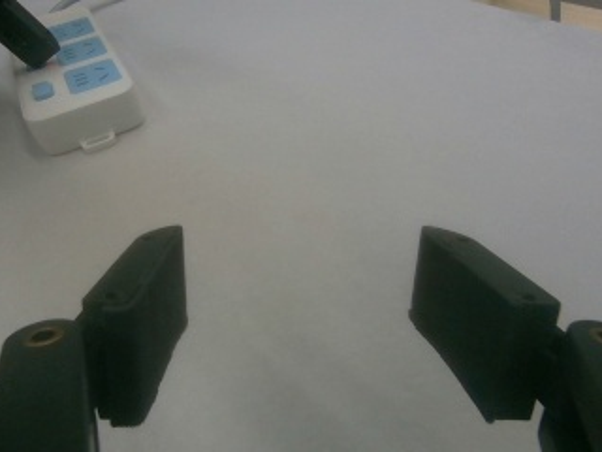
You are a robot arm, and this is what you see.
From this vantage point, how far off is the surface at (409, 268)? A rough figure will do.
approx. 19 cm
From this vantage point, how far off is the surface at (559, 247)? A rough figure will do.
approx. 20 cm
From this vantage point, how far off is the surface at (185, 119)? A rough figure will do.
approx. 27 cm
